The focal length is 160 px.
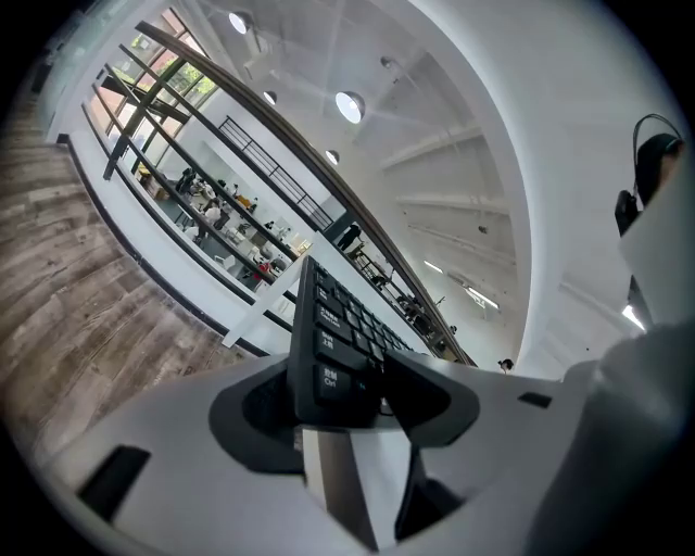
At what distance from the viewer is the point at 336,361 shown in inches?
3.69

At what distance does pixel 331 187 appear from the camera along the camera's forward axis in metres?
0.657

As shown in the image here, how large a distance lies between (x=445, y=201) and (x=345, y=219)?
403.9cm

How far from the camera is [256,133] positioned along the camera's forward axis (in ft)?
12.583

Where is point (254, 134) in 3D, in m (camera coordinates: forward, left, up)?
(3.852, 2.908, 4.451)

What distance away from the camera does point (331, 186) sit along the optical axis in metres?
0.653

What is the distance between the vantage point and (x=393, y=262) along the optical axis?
0.862m

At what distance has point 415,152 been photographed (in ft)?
10.034

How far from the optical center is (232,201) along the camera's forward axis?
0.610 m

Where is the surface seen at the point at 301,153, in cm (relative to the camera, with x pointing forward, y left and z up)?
(57.3, 18.5, 49.5)

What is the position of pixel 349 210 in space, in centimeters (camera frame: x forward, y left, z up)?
(71.2, -1.2, 28.9)

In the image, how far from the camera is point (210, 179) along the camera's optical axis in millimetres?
543

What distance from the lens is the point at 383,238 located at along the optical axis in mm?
788

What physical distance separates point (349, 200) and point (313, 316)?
0.679 meters
